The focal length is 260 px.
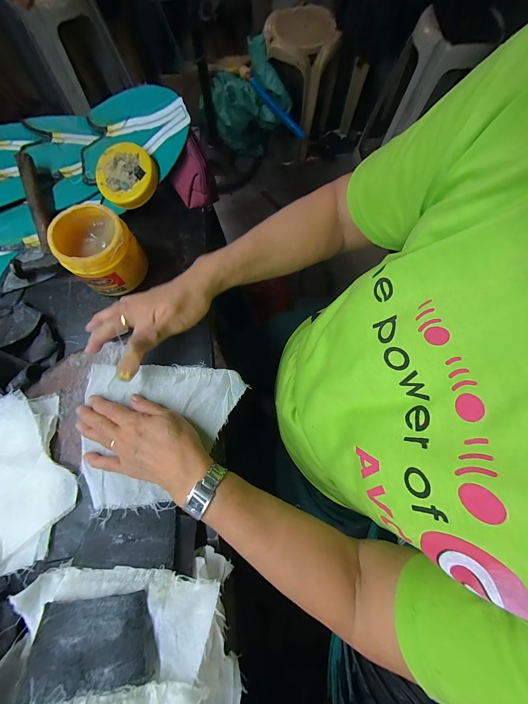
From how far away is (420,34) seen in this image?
33.19 inches

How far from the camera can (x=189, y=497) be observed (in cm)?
25.9

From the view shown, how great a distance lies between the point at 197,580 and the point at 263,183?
154.5 cm

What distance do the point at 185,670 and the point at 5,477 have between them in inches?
11.43

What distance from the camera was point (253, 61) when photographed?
115.8 cm

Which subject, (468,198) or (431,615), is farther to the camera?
(431,615)

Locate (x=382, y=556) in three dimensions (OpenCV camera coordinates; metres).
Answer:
(0.117, 0.201, 0.255)

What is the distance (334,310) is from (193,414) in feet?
0.704

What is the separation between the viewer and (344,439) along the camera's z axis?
0.853 feet

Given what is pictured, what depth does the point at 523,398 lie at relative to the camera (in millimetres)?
146

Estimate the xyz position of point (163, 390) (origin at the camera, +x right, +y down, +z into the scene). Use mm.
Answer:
(-131, 50, 336)

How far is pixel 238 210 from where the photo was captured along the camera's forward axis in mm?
1325

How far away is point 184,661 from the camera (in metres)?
0.241

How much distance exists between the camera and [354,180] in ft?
0.909

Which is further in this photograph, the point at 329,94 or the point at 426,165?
the point at 329,94

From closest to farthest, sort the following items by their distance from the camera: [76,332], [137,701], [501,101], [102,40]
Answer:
[501,101], [137,701], [76,332], [102,40]

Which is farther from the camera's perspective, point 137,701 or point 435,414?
point 137,701

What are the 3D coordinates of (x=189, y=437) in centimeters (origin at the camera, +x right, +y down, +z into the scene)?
(-8.3, 9.5, 28.7)

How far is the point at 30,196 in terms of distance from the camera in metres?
0.400

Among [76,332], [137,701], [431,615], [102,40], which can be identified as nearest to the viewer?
[431,615]

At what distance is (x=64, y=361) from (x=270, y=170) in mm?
1424

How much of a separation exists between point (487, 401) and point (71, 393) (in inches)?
16.90

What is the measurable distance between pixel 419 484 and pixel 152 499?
0.280 m
